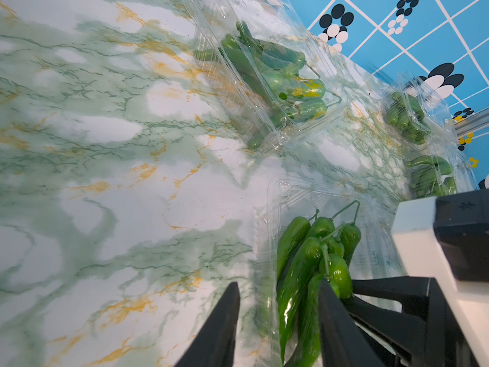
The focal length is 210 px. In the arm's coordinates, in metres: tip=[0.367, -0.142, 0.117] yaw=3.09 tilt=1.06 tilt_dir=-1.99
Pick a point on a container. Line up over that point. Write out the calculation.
Container: pixel (265, 66)
Where the gripper would land: (203, 292)
Error right in the image ~ 0.017 m
Error up in the image ~ 0.199 m
Image right, in the arm's axes = (cos(yaw), sin(yaw)) = (cos(3.09), sin(3.09)) = (-0.999, 0.052)
Image up, in the arm's axes = (-sin(yaw), cos(yaw)) = (-0.052, -0.999)
Move = error right * image right + error up * image up = 0.017 * (-0.999, 0.052) + 0.199 * (-0.052, -0.999) = (-0.027, -0.198) m
New position = tip + move = (0.367, -0.142) + (-0.027, -0.198) = (0.340, -0.340) m
Distance to move = sqrt((-0.027)**2 + (-0.198)**2) = 0.200 m
Lined up before the move (within 0.02 m)? 0.200 >= 0.02, so no
